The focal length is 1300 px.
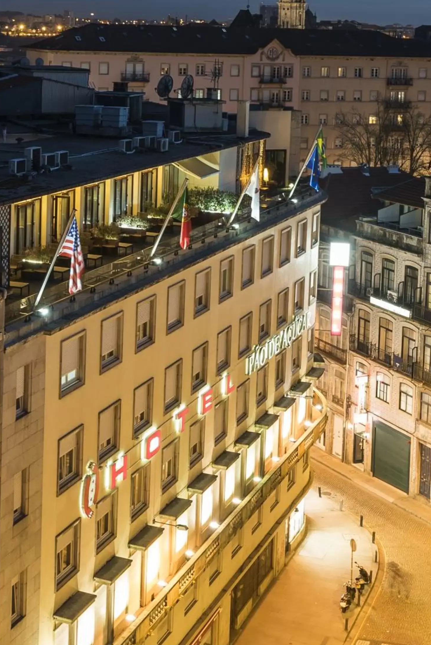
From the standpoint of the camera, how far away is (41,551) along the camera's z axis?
1541 inches

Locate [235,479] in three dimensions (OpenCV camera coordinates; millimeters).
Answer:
(877, 7017, 57977)

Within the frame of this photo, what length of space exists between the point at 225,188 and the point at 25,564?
88.7 ft

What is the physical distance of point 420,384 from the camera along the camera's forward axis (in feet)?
255

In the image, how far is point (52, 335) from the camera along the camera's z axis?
38587mm

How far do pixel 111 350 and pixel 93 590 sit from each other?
318 inches

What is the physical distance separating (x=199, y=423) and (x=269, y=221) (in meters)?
11.0

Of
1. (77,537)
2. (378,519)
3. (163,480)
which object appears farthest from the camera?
(378,519)

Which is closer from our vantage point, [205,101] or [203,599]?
[203,599]

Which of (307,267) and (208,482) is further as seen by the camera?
(307,267)

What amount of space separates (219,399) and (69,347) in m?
15.7

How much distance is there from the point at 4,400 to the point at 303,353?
34720 millimetres

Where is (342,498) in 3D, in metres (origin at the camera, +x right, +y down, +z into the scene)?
(7.61, 10.61, 78.01)

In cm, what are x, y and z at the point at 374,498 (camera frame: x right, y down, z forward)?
(963, 1070, 7870)

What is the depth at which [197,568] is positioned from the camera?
2027 inches

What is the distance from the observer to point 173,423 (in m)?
49.6

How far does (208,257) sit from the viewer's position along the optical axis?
51.3 meters

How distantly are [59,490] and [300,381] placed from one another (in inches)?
1162

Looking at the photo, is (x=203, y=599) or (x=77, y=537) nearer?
(x=77, y=537)

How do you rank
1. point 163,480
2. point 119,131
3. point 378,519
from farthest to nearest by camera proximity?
1. point 378,519
2. point 119,131
3. point 163,480

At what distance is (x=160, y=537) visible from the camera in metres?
48.6

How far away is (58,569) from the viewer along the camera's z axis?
1610 inches

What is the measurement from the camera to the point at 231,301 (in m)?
55.3
